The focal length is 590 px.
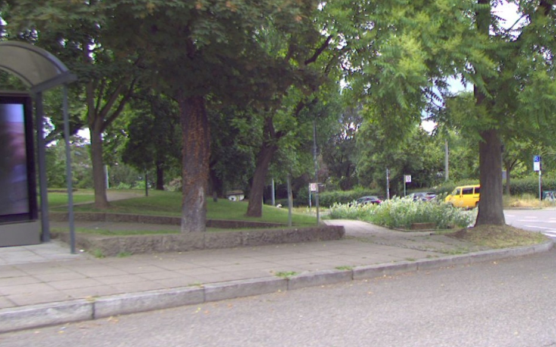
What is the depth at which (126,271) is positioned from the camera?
7.29 meters

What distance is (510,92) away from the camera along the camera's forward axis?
37.3ft

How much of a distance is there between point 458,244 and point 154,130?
1412 centimetres

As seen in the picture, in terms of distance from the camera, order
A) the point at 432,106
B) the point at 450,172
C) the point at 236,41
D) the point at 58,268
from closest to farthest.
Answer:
the point at 58,268
the point at 236,41
the point at 432,106
the point at 450,172

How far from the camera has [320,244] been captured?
1035cm

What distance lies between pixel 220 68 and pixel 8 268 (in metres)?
4.78

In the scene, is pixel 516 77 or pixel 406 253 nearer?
pixel 406 253

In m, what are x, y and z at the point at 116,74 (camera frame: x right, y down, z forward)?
(-4.93, -2.94, 18.67)

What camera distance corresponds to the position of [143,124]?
24472 millimetres

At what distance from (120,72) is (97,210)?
430 cm

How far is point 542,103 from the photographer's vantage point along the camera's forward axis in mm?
9828

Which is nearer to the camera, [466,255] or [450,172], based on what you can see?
[466,255]

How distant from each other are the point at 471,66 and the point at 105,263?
652 cm

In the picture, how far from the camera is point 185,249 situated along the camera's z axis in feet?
30.9

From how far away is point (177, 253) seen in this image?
9.05 m

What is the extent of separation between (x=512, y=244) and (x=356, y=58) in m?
4.36

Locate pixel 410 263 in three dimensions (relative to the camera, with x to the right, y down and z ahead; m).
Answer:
(1.98, 1.28, 8.66)

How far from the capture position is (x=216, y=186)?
40275 mm

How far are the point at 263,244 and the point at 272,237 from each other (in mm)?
347

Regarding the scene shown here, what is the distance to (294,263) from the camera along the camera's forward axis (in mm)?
8170

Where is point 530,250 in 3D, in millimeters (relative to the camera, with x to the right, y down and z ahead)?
(4709, 1379, 10713)

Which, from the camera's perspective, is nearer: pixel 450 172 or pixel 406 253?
pixel 406 253

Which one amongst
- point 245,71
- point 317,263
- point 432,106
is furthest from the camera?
point 245,71
